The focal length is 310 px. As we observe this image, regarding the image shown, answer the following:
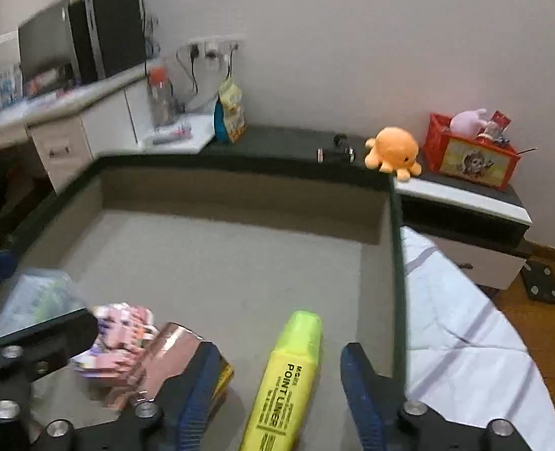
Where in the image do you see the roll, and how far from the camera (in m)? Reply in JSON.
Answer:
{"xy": [163, 355], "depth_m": 0.128}

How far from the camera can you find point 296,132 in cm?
117.3

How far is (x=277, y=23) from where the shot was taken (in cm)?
97.2

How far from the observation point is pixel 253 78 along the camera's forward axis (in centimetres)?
112.8

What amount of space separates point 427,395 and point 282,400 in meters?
0.085

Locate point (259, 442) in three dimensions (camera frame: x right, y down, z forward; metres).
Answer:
(-0.008, 0.095, 0.113)

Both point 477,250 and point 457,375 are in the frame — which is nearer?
point 457,375

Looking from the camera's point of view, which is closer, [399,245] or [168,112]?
[399,245]

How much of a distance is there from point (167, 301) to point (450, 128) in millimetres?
1075

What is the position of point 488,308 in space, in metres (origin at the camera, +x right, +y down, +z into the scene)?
(0.155, 0.055, 0.184)

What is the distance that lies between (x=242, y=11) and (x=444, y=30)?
0.722m

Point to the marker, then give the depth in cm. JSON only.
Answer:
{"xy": [279, 401], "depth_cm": 12.7}

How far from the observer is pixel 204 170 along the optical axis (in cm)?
25.6

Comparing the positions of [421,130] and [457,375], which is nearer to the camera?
[457,375]

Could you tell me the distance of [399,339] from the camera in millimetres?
120

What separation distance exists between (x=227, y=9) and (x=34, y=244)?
113.4cm

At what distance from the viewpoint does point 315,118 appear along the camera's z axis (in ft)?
3.862

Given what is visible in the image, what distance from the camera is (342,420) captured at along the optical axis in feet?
0.439

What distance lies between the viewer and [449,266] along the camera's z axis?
21.6 centimetres
